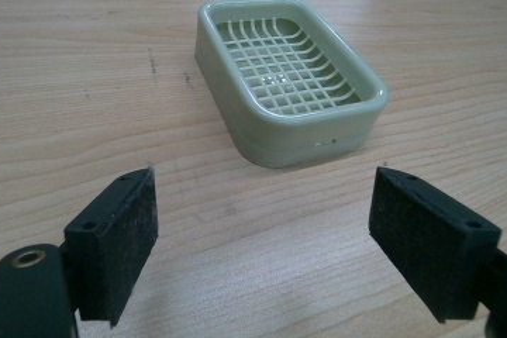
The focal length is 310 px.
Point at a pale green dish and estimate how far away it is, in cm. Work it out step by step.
Location: (299, 93)
Edge pixels: (217, 105), (346, 46)
Size in the image = sqrt((346 - 217)^2 + (105 - 46)^2) = 142 px
Actual size: about 9.0 cm
Depth = focal length * actual size / size in the image = 310 * 9.0 / 142 = 19.6 cm
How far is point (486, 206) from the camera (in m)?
0.170
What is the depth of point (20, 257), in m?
0.063
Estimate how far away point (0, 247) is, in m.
0.129
